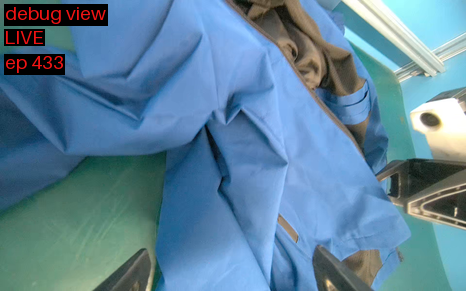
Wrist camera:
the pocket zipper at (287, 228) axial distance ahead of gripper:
0.09 metres.
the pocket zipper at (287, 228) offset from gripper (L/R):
Right: 0.08 metres.
